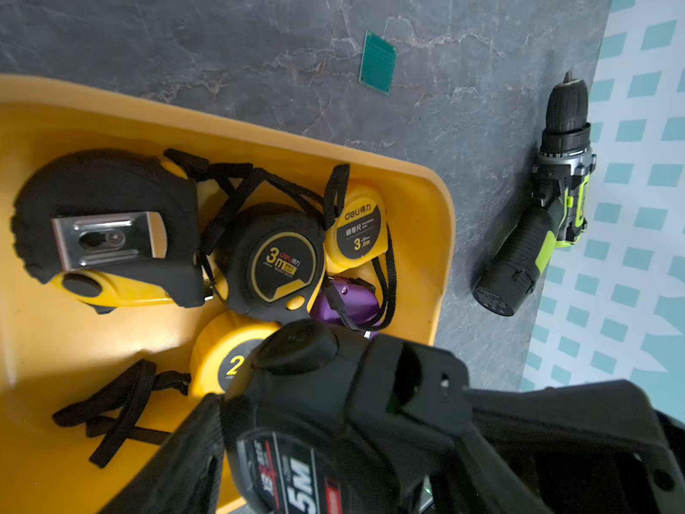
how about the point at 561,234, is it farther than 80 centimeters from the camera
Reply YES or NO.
NO

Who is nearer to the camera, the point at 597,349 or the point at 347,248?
the point at 347,248

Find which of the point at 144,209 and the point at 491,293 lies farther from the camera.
the point at 491,293

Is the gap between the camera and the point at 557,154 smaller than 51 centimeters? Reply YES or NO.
YES

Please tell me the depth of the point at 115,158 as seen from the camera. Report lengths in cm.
11.0 centimeters

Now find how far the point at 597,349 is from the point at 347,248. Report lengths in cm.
57.9 centimeters

